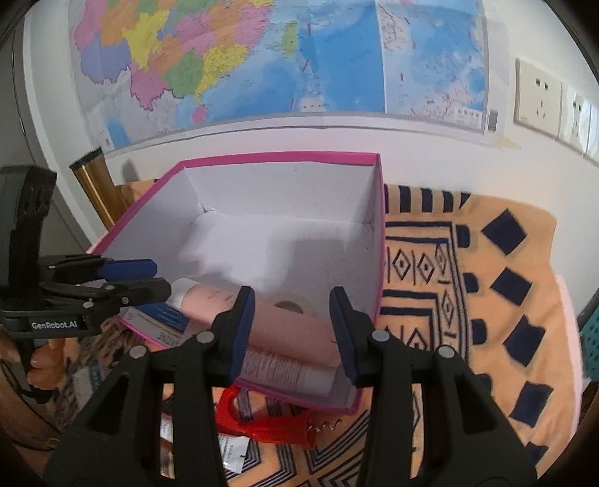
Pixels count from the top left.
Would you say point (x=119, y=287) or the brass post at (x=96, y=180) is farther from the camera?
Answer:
brass post at (x=96, y=180)
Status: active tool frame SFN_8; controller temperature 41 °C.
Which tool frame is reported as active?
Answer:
SFN_8.
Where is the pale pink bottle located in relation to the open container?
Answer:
The pale pink bottle is lying inside the open container.
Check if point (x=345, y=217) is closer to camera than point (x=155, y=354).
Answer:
no
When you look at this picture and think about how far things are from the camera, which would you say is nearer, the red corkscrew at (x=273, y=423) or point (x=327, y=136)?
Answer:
red corkscrew at (x=273, y=423)
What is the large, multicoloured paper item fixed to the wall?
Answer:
A map.
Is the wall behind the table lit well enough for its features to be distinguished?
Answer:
Yes, the wall is lit well enough for its features to be distinguished.
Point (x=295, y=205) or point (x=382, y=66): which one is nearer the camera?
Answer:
point (x=382, y=66)
